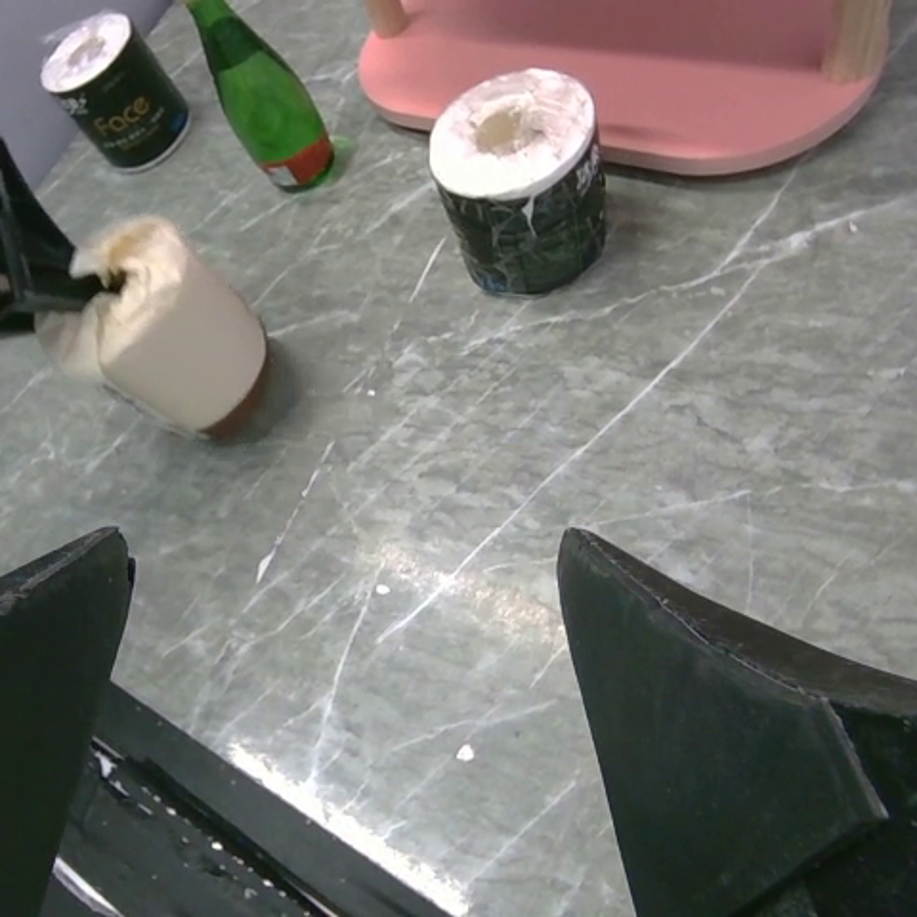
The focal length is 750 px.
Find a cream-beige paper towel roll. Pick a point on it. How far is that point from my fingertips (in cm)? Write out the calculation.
Where the fingertips would meet: at (341, 548), depth ≈ 14.9 cm
Cream-beige paper towel roll: at (176, 344), depth ≈ 45.7 cm
Forward = object depth - fingertip depth = 45.7 - 14.9 = 30.8 cm
Right of the fingertips ≈ -11.2 cm
Down from the fingertips ≈ -8.5 cm
Distance = √(forward² + right² + down²) = √(30.8² + (-11.2)² + (-8.5)²) = 33.9 cm
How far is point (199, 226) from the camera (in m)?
0.681
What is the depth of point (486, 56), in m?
0.592
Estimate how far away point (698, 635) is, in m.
0.090
